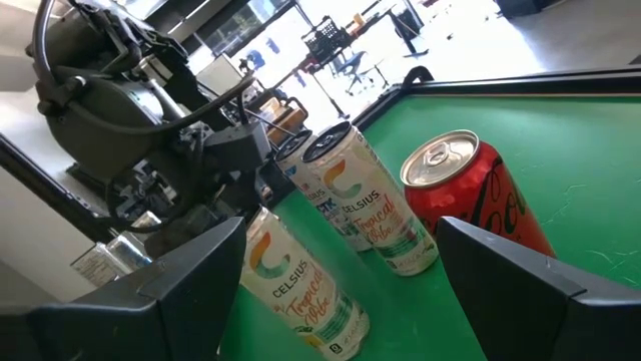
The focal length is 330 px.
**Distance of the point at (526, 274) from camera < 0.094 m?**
Yes

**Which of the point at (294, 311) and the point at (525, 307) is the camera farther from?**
the point at (294, 311)

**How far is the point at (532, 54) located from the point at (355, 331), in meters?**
~2.547 m

